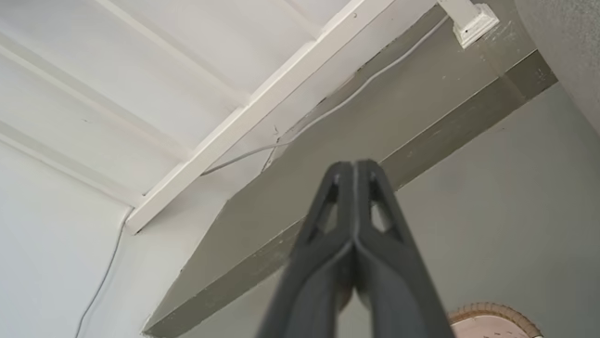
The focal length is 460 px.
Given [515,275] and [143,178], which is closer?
[515,275]

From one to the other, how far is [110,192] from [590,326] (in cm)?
90.6

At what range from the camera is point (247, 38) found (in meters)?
1.022

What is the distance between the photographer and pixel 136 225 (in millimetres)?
1077

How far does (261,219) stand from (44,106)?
50.8cm

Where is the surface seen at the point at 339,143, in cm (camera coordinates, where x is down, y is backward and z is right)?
(-5.1, -90.3, 8.1)

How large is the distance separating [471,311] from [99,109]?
2.467 feet

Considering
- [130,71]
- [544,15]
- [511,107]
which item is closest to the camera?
[544,15]

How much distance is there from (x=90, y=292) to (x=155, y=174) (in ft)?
0.973

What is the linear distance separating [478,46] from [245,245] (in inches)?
23.89

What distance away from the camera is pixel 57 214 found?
3.330 feet

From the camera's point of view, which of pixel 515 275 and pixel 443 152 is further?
pixel 443 152

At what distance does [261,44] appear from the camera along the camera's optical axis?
103.1 centimetres

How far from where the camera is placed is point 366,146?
81.8cm

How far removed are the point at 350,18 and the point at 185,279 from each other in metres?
0.735

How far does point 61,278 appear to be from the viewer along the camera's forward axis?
103.7 cm

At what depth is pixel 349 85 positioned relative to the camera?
3.300ft

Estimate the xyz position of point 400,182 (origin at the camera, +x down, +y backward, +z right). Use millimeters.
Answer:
(24, -781, 175)

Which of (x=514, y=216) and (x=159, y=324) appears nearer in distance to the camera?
(x=514, y=216)

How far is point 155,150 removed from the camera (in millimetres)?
1091

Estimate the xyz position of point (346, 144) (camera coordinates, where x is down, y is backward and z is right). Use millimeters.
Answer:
(-47, -876, 91)

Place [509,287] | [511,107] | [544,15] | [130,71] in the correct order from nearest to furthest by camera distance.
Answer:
[544,15], [509,287], [511,107], [130,71]

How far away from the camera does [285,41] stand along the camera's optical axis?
1020 millimetres
